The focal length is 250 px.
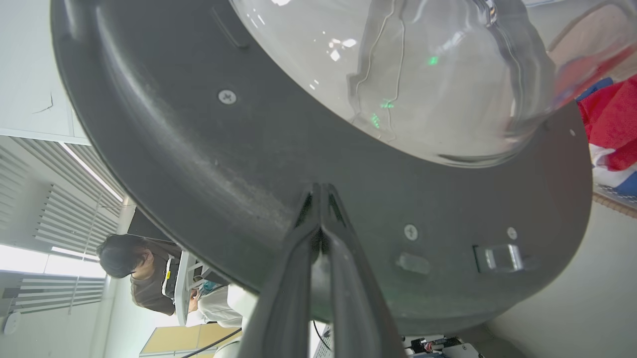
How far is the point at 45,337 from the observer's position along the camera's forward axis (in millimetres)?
2206

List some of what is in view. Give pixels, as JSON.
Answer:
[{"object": "person", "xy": [135, 270]}]
